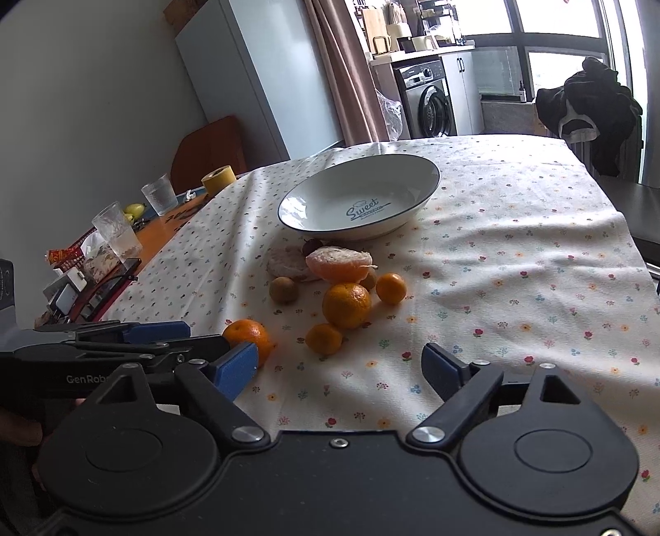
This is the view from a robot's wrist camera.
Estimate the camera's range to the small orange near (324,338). Its depth is about 22.6 centimeters.
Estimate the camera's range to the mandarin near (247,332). Its depth is about 23.2 centimeters.
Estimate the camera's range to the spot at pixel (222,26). Its depth is about 84.4 centimeters.
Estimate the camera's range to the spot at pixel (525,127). Its depth is about 210.6 centimeters.
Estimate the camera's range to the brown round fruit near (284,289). Its depth is about 28.7 centimeters.
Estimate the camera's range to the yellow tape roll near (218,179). Its depth is about 66.2 centimeters.
